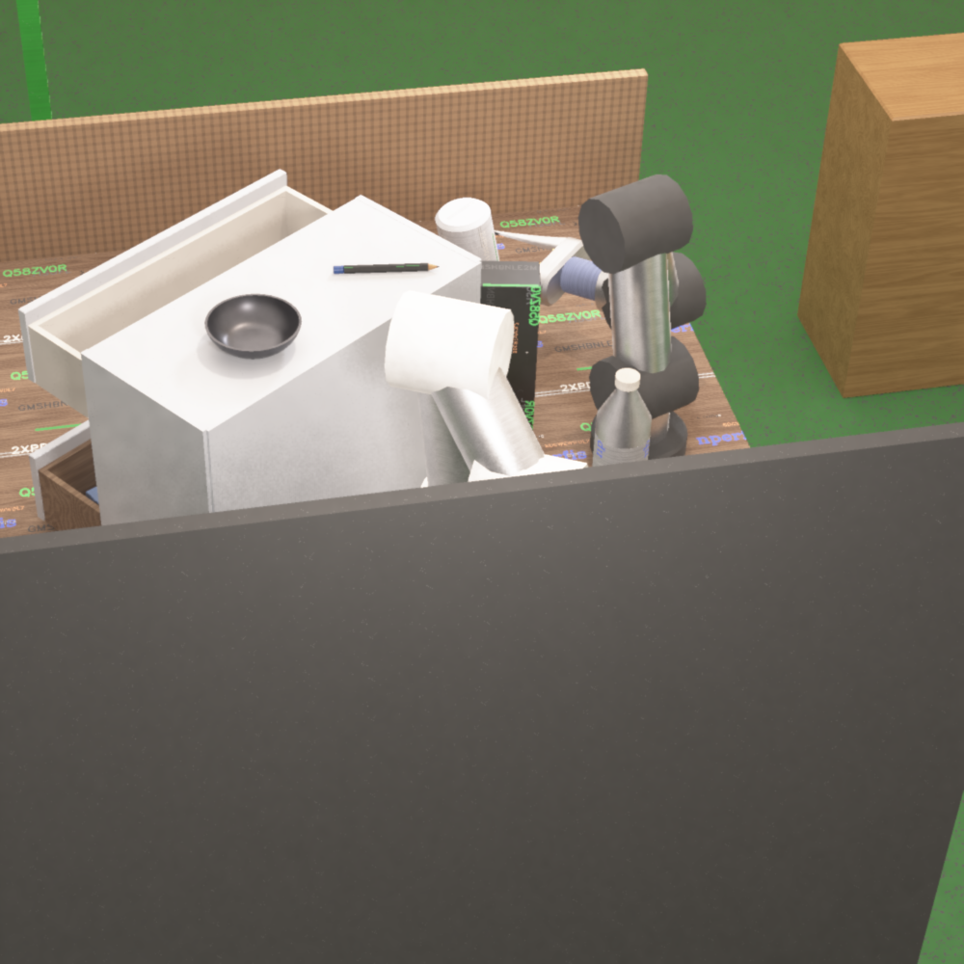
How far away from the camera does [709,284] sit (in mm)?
4352

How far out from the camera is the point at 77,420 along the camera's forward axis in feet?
9.24

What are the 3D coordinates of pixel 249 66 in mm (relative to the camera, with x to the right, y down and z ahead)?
(-554, -990, 4985)

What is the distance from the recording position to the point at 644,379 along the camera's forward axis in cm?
267.6

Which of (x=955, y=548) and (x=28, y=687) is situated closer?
(x=28, y=687)

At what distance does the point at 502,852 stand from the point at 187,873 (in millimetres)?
323

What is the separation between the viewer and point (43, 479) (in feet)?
8.51

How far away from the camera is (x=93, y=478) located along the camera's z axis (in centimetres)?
266.8

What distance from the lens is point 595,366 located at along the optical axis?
8.911 ft

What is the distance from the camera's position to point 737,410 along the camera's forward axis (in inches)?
158.94

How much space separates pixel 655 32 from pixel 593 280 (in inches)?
97.31

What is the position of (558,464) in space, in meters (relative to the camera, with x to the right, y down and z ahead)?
(0.080, -0.019, 2.176)

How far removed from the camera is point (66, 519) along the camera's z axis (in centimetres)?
260.1

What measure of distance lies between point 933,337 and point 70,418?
6.128 feet

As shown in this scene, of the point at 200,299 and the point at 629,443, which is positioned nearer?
the point at 200,299

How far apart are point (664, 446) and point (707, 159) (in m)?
2.10

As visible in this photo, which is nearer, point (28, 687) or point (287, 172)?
point (28, 687)

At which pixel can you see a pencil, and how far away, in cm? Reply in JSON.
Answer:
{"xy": [384, 268], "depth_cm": 246.9}
